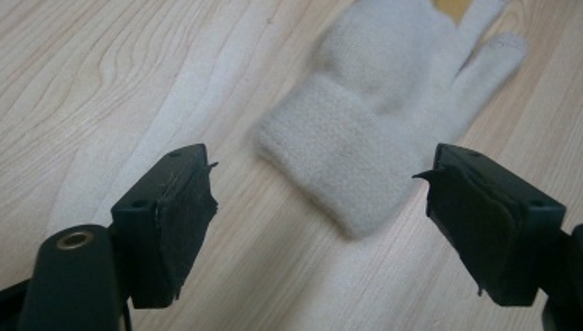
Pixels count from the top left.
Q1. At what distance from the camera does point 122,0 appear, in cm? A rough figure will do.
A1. 19 cm.

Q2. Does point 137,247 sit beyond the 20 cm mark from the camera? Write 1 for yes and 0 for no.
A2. 0

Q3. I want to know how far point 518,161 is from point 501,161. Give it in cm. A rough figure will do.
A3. 1 cm.

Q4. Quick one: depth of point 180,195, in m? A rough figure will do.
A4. 0.08 m.

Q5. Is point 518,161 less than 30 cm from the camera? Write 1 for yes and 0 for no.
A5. 1

